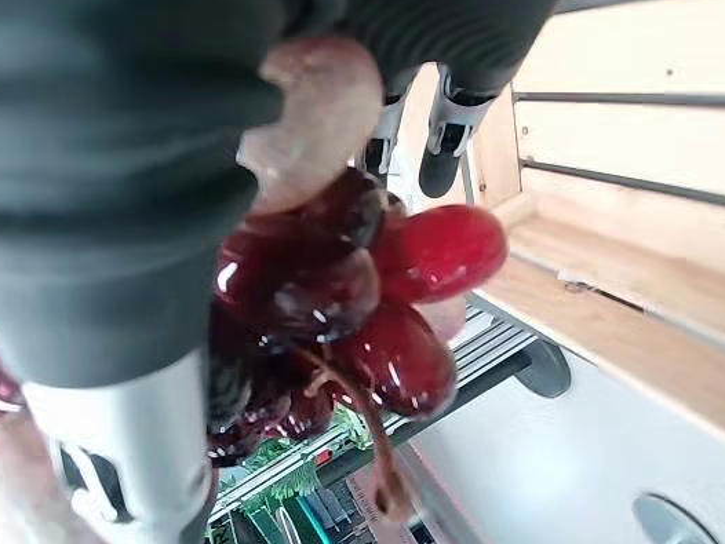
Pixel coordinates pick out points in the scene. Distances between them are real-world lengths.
How far is the spot at <80, 529> away from the spot at <284, 59>?

About 11.4 cm.

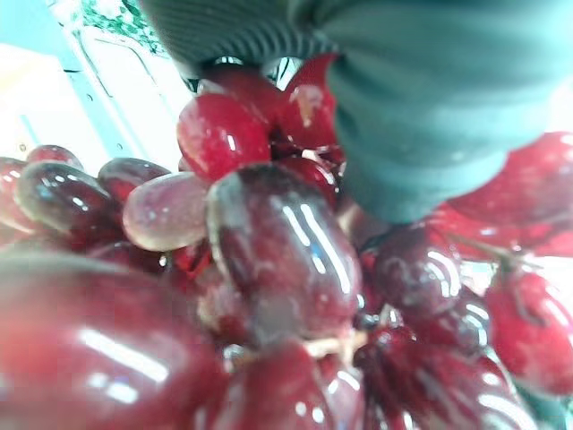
How far is the spot at <174, 364> away from the spot at <133, 288>?

About 2.0 cm.

